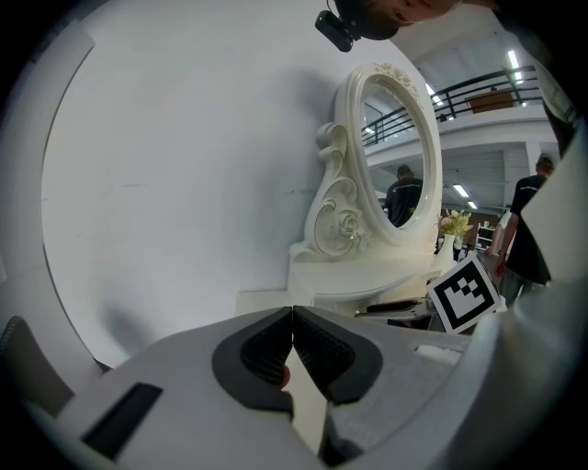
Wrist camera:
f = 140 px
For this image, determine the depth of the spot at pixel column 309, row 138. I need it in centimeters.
30.0 centimeters
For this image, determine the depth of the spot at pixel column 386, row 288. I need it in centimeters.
21.6 centimeters
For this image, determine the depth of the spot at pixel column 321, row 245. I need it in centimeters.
30.6 centimeters
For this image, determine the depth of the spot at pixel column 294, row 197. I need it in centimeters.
32.0 centimeters
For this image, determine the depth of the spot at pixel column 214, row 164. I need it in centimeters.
25.8 centimeters
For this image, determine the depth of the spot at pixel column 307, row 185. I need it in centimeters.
32.3 centimeters
